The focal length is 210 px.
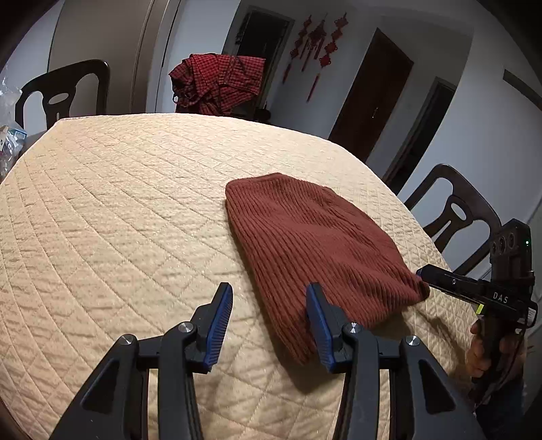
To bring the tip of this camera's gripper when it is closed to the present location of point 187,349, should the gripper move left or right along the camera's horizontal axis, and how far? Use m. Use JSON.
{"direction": "left", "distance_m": 0.030}

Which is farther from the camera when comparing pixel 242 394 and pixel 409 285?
pixel 409 285

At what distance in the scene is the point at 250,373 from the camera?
12.7 cm

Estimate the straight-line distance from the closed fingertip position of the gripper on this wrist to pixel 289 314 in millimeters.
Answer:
27

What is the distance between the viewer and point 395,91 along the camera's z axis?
7.227 ft

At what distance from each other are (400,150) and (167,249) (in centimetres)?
347.2

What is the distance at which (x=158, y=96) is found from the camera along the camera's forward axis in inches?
41.64

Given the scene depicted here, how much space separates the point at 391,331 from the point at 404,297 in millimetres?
62

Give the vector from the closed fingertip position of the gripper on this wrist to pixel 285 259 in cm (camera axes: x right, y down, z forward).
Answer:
(1.4, -1.3, 3.4)

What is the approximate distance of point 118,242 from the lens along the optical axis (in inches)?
6.50

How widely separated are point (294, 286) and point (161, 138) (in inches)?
14.31

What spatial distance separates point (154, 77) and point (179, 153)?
0.987 metres

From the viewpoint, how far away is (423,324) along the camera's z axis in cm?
20.2

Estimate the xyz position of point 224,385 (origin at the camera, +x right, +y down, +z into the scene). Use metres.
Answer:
(-0.030, 0.108, 0.115)

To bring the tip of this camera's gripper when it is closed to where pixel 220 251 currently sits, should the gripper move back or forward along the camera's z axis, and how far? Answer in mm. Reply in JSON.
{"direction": "forward", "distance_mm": 68}

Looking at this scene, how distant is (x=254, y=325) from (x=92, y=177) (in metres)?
0.288

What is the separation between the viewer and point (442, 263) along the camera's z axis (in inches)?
13.21

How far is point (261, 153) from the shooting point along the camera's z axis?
1.268ft

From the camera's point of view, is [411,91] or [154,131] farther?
[411,91]

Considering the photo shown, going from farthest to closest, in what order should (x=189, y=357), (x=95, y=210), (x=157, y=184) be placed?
(x=157, y=184) → (x=95, y=210) → (x=189, y=357)

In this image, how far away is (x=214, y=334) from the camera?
0.077 m

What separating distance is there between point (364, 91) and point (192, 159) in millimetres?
2909

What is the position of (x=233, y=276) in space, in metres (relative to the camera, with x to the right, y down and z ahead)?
(-0.031, 0.040, 0.184)

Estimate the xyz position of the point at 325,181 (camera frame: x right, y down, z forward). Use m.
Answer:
(0.110, -0.097, 0.382)

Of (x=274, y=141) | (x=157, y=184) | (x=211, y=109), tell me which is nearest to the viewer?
(x=157, y=184)

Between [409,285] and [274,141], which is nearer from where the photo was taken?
[409,285]

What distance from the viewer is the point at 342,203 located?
0.254 m
